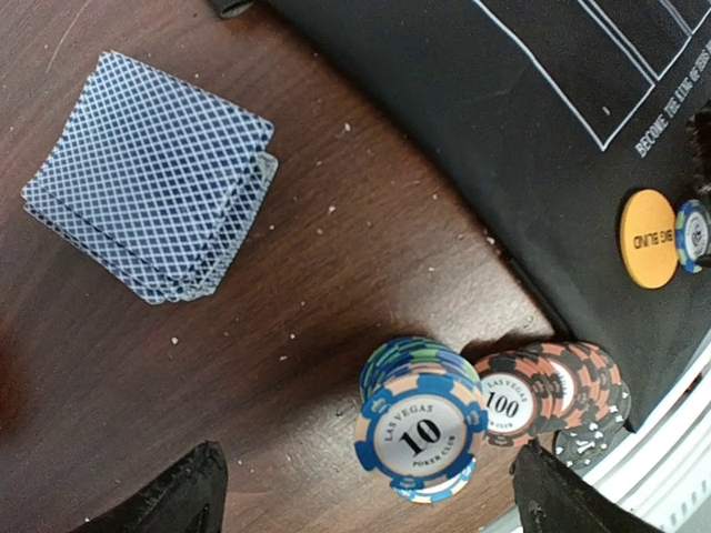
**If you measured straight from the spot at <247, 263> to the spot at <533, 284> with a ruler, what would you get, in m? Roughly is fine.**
0.12 meters

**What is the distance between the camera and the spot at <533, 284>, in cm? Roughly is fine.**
14 centimeters

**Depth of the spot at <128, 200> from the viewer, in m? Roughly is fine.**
0.11 meters

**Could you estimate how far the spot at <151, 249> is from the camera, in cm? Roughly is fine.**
11 centimeters

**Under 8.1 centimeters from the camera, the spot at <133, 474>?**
no

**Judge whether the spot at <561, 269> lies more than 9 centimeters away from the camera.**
yes

